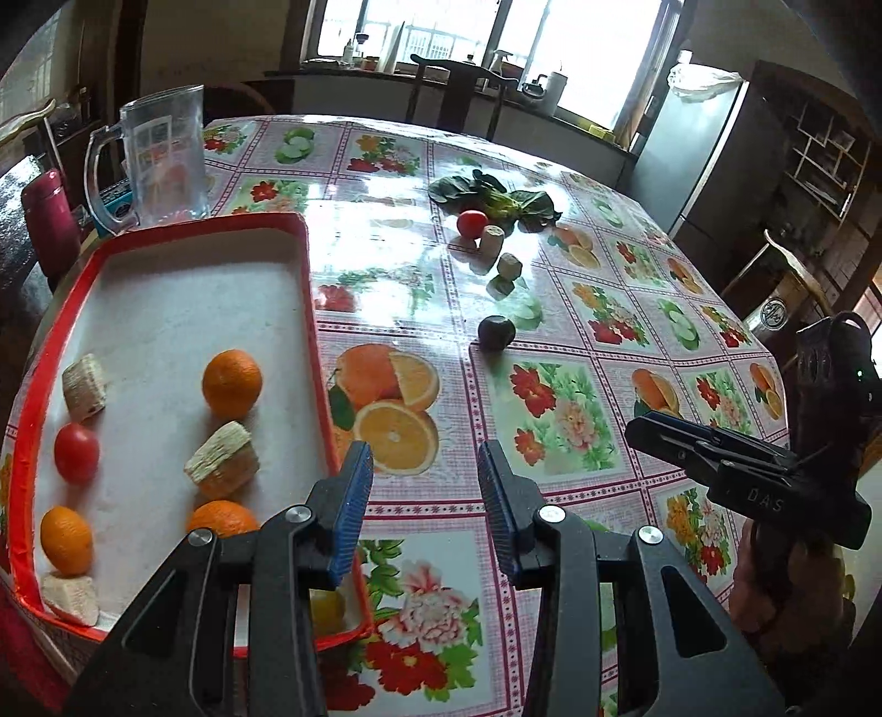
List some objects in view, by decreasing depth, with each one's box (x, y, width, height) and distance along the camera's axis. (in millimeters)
1. wooden chair: [405, 54, 113, 87]; 1090 mm
2. yellow fruit: [568, 245, 32, 24]; 389 mm
3. green leafy vegetable: [428, 169, 134, 63]; 375 mm
4. red tomato: [456, 210, 33, 30]; 322 mm
5. dark round fruit: [478, 315, 38, 36]; 236 mm
6. yellow fruit: [389, 351, 50, 60]; 214 mm
7. orange fruit: [335, 344, 66, 67]; 209 mm
8. orange fruit: [353, 400, 86, 75]; 186 mm
9. orange fruit: [202, 349, 61, 71]; 151 mm
10. white root vegetable piece: [184, 421, 76, 79]; 128 mm
11. yellow fruit: [310, 588, 35, 49]; 112 mm
12. orange fruit: [187, 500, 73, 38]; 110 mm

